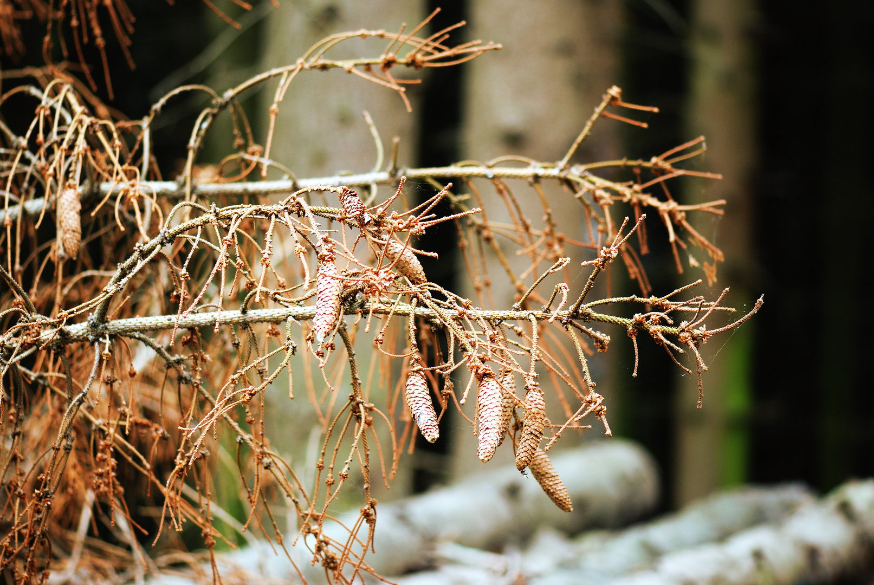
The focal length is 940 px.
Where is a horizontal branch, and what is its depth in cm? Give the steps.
Location: (311, 311)
Edges: (49, 332), (674, 328)
Size in pixels = √((674 − 49)² + (332 − 328)²) = 625 px
True size ≈ 72.8 cm
Distance from the camera = focal length × true size ÷ size in pixels = 940 × 72.8 ÷ 625 = 109.5 cm
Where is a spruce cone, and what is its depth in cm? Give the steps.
Location: (489, 416)
Edges: (489, 369), (489, 459)
Size in pixels = 459 − 369 = 90 px
True size ≈ 9.2 cm
Distance from the camera = focal length × true size ÷ size in pixels = 940 × 9.2 ÷ 90 = 96.1 cm
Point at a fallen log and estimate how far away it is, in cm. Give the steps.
Location: (517, 505)
Edges: (375, 541), (655, 470)
Size in pixels = √((655 − 375)² + (541 − 470)²) = 289 px
True size ≈ 78.8 cm
Distance from the camera = focal length × true size ÷ size in pixels = 940 × 78.8 ÷ 289 = 256.3 cm
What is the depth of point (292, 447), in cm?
253.1
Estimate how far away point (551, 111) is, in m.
2.816
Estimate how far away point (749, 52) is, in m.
3.411
